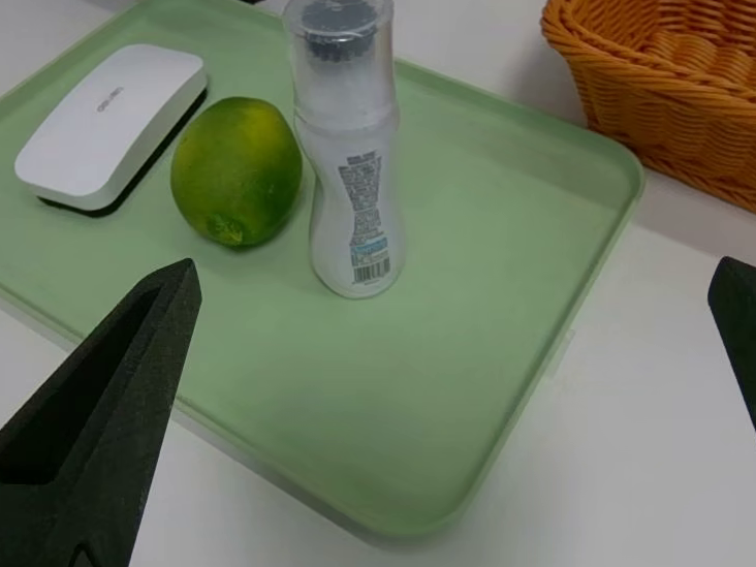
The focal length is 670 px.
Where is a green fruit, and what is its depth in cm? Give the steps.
Location: (235, 171)
Endpoints: (211, 238), (265, 101)
Size in the image = sqrt((265 - 211)^2 + (238 - 101)^2) = 147 px
True size: about 7.6 cm
Depth = focal length * true size / size in the image = 670 * 7.6 / 147 = 34.6 cm
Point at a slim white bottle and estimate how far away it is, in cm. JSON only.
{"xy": [341, 11], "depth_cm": 23.2}
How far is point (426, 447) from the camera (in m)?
0.30
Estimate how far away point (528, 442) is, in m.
0.30
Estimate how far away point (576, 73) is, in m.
0.37
